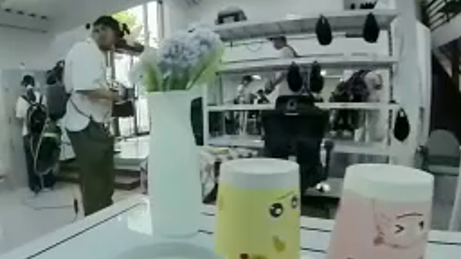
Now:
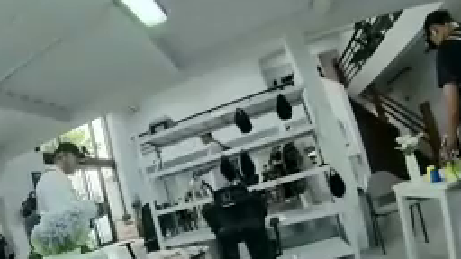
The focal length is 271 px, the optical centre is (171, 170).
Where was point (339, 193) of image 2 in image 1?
[401, 136]
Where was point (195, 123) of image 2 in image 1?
[268, 22]
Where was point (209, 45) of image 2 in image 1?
out of view
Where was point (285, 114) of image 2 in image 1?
[370, 36]
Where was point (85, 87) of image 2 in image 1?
out of view
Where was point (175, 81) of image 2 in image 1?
out of view
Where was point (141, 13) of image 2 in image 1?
out of view
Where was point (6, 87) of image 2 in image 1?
out of view
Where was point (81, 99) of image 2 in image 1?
out of view
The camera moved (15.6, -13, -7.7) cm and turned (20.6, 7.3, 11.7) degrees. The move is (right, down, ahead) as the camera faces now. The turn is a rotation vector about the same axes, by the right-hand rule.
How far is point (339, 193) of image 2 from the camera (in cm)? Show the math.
Match in image 1: (401, 136)
Lens distortion: too large to triangulate
Depth ~ 232.1 cm
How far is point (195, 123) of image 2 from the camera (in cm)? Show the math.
Match in image 1: (268, 22)
Lens distortion: too large to triangulate
Depth ~ 306.8 cm
